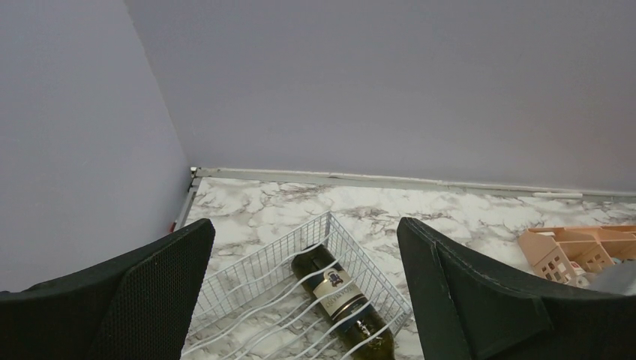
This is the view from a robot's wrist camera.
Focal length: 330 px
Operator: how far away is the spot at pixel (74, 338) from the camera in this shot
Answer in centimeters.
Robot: The camera is 6.5 centimeters from the spot at pixel (74, 338).
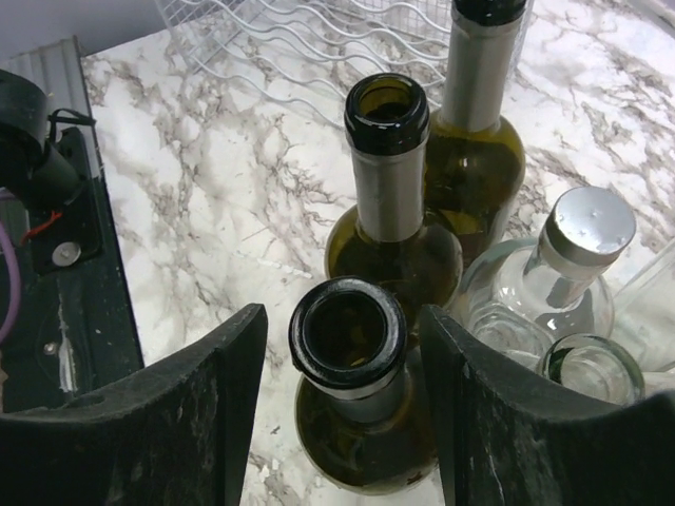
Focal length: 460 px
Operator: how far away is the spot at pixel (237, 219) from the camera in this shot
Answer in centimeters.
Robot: The camera is 49.3 centimeters from the spot at pixel (237, 219).
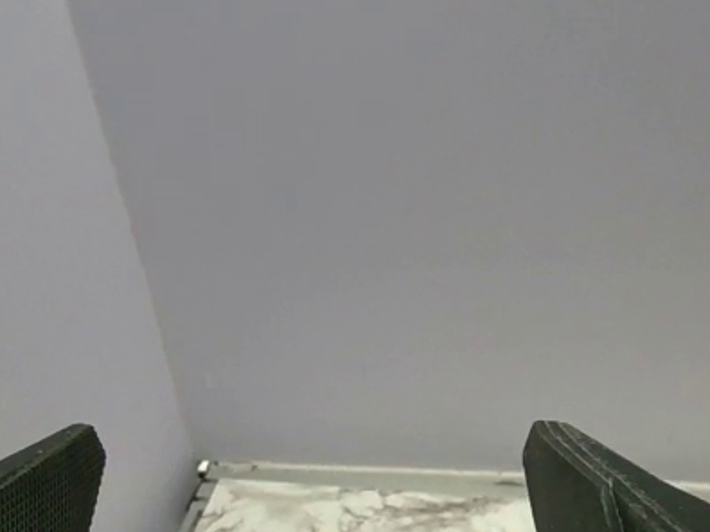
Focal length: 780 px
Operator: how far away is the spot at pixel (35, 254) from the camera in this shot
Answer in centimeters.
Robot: The camera is 60.9 centimeters from the spot at pixel (35, 254).
